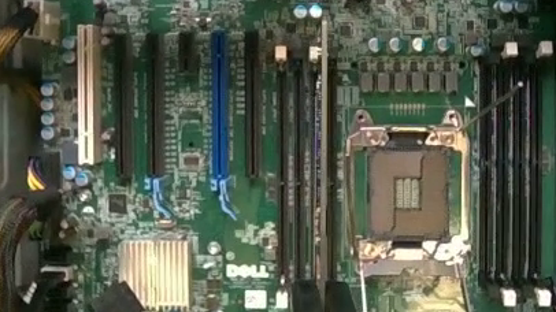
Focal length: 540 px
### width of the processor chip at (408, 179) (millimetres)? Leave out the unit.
49

